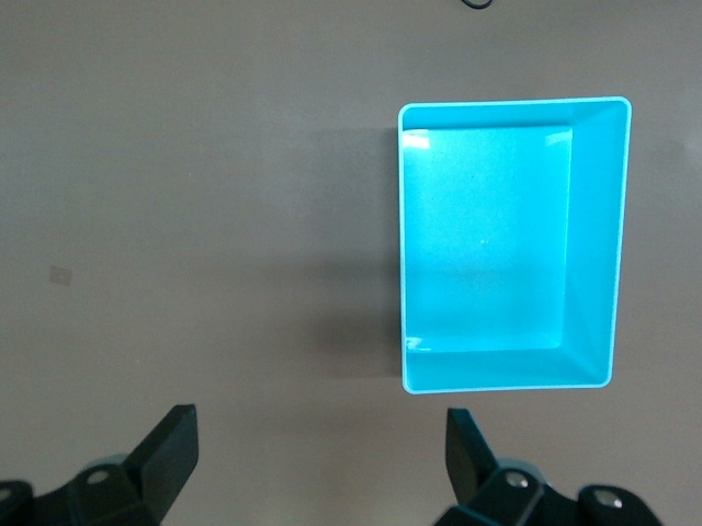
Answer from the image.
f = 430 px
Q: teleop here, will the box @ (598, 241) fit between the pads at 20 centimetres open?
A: no
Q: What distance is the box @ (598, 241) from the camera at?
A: 0.484 metres
